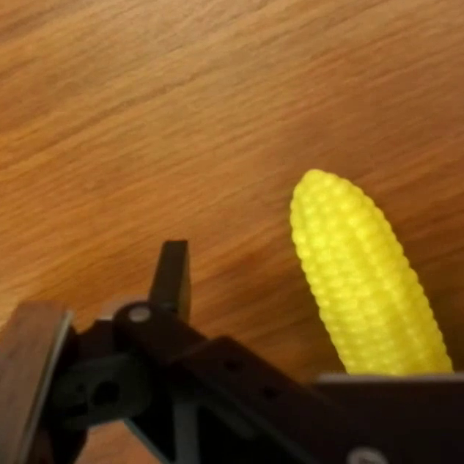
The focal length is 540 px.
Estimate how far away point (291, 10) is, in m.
0.184
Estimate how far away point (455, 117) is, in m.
0.181
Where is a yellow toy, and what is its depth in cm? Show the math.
Position in the image: (370, 287)
Edge pixels: (314, 298), (408, 260)
Size in the image = sqrt((408 - 314)^2 + (298 - 260)^2) = 101 px
Real size: about 3.1 cm
Distance from the camera = focal length * real size / size in the image = 540 * 3.1 / 101 = 16.6 cm
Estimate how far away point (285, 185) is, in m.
0.193
